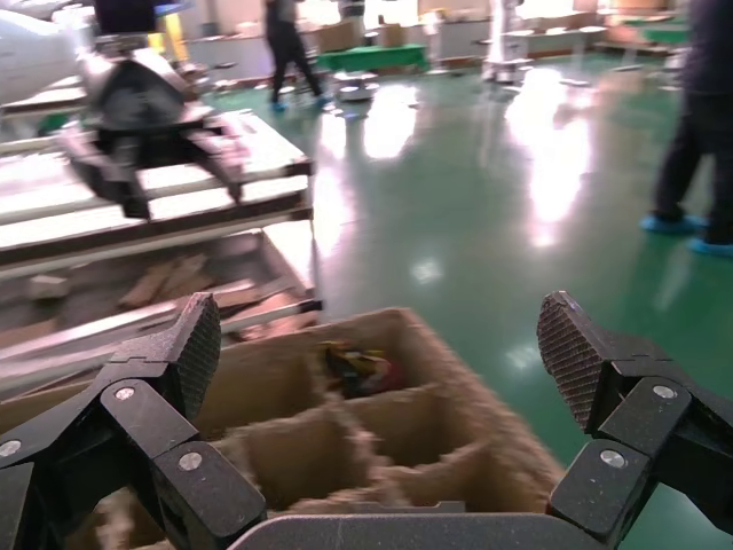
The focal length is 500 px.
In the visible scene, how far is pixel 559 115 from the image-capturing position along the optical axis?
4854 mm

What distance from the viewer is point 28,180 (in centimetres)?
125.7

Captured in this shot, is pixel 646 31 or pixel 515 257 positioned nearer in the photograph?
pixel 515 257

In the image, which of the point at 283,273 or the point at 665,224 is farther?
the point at 665,224

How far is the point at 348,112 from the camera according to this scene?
5188 mm

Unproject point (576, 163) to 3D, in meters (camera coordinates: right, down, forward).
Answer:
(1.524, -0.812, 3.701)

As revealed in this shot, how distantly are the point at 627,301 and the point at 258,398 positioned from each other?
81.20 inches

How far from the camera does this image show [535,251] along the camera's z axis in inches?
100.64

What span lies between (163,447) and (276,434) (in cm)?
34.0

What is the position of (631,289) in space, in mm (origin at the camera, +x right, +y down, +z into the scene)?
(1170, 64, 2252)

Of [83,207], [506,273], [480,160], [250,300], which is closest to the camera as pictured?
[83,207]

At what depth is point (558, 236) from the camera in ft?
8.865

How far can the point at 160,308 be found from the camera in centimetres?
144.5

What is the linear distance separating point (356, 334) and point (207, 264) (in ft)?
4.239

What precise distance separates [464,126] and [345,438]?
14.836 ft

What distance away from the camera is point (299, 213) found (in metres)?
1.202

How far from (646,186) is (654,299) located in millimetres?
1429

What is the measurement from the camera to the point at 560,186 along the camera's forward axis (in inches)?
129.92

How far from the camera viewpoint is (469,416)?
41.4 cm

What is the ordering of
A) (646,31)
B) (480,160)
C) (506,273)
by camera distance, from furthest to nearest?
(646,31)
(480,160)
(506,273)

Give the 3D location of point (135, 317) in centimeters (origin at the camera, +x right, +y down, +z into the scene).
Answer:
(-66.3, 12.3, 140.0)

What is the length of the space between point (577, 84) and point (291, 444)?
667.6cm

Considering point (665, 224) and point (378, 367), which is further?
point (665, 224)
